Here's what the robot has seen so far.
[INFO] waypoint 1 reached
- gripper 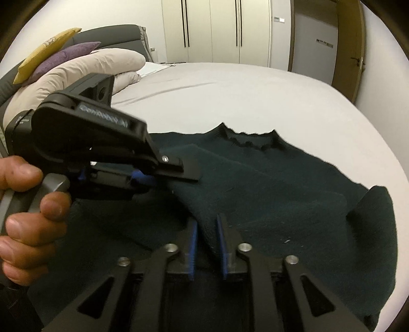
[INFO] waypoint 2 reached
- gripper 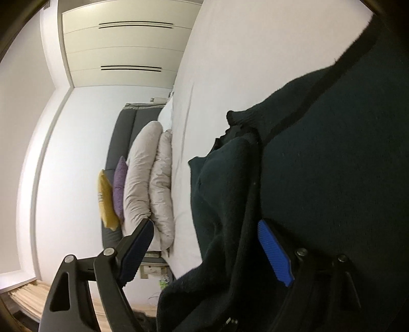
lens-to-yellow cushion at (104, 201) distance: 918 millimetres
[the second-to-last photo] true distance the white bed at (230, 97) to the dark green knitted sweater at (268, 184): 367 millimetres
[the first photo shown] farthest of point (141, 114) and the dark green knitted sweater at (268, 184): point (141, 114)
